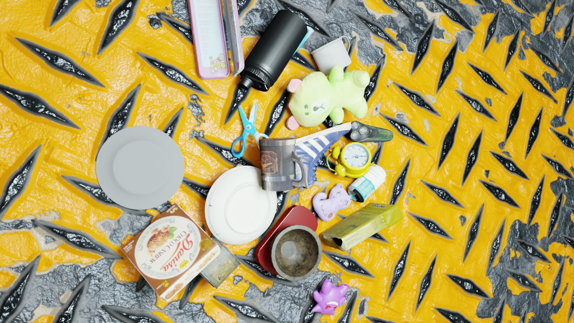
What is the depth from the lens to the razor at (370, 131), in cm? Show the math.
Edges: (351, 129), (392, 139)
Physical size parallel to the image plane ≈ 10.9 cm
Size in pixels = √((392 - 351)² + (139 - 129)²) = 42 px
Focal length ≈ 410 px
Depth = focal length × physical size / size in pixels = 410 × 10.9 / 42 = 106.4 cm
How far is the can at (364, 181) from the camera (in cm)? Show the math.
Edges: (352, 198), (382, 168)
Physical size parallel to the image plane ≈ 11.0 cm
Size in pixels = √((382 - 352)² + (198 - 168)²) = 42 px
Depth = focal length × physical size / size in pixels = 410 × 11.0 / 42 = 107.4 cm
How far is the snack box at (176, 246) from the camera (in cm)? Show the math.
Edges: (143, 277), (198, 224)
Physical size parallel to the image plane ≈ 15.5 cm
Size in pixels = √((198 - 143)² + (277 - 224)²) = 76 px
Depth = focal length × physical size / size in pixels = 410 × 15.5 / 76 = 83.6 cm
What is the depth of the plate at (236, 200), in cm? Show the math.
Edges: (239, 164), (239, 244)
Physical size parallel to the image plane ≈ 17.7 cm
Size in pixels = 244 - 164 = 80 px
Depth = focal length × physical size / size in pixels = 410 × 17.7 / 80 = 90.7 cm
